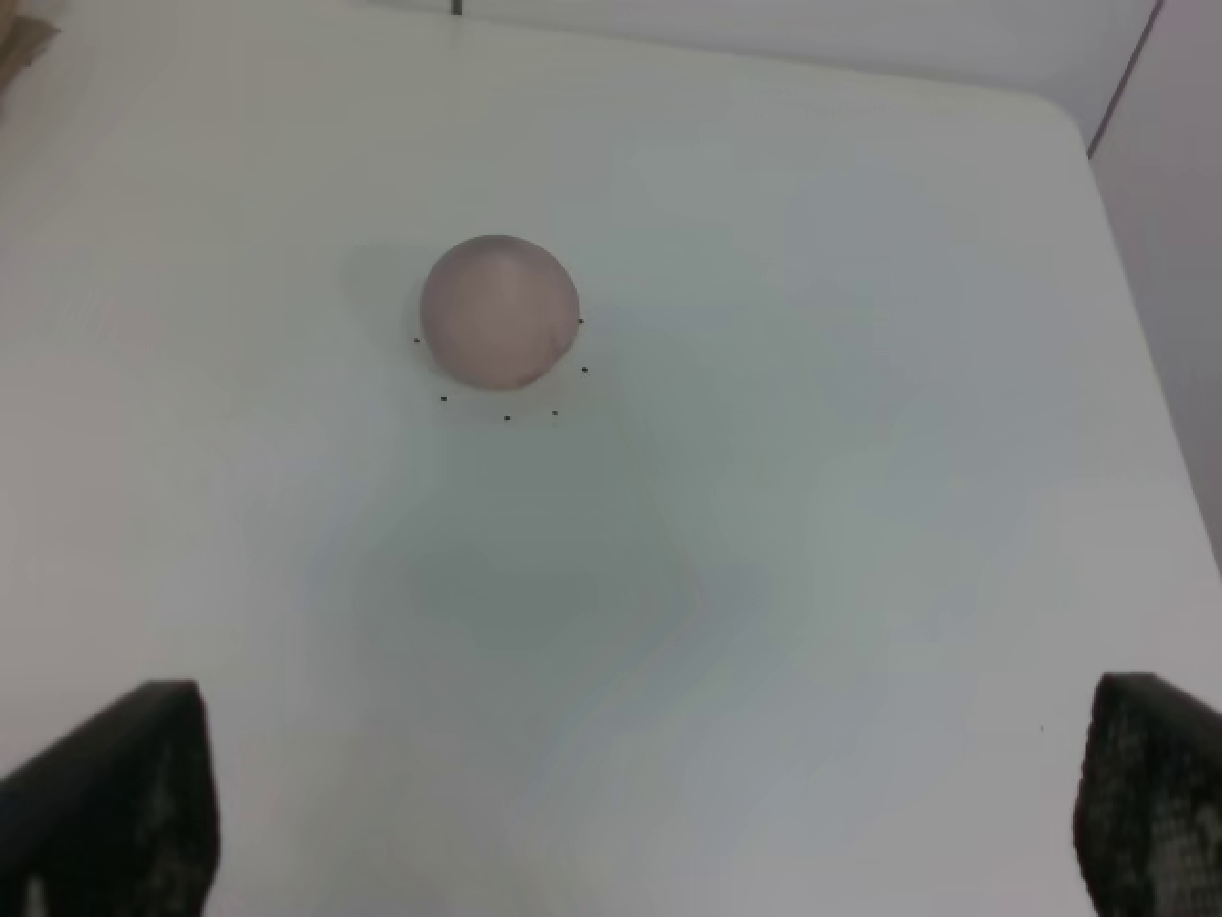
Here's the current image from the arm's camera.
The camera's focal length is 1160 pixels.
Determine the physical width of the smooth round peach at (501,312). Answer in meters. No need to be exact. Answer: 0.07 m
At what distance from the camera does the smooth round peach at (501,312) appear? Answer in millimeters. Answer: 466 mm
